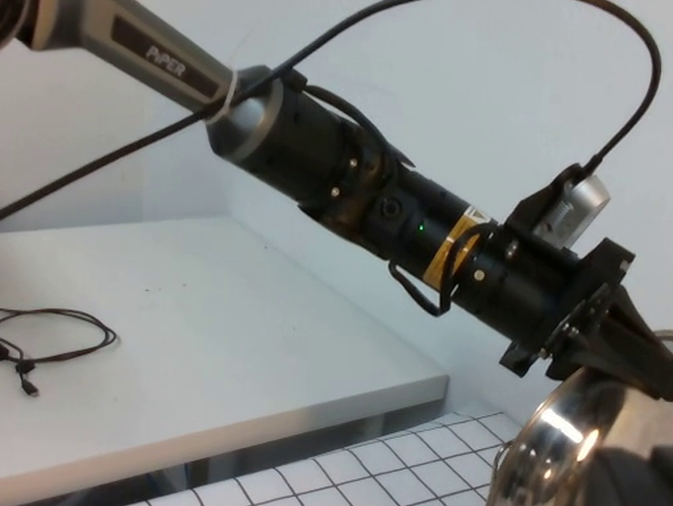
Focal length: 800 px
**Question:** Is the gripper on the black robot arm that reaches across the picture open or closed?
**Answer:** It can't be told for sure, because the ends of its fingers are hidden or out of view at the right edge.

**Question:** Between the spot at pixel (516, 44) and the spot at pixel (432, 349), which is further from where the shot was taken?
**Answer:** The spot at pixel (432, 349).

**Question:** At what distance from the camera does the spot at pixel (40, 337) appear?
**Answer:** 873 millimetres.

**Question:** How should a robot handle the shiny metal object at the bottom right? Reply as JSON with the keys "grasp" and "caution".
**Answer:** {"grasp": "Pinch it gently by the rim and keep it steady while lifting", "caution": "The smooth metal may slip, and another arm's gripper is right beside it, so avoid a collision"}

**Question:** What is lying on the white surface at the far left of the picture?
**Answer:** It is a thin black cable, loosely looped, with a small connector at its end.

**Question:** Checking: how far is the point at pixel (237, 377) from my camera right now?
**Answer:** 849 millimetres.

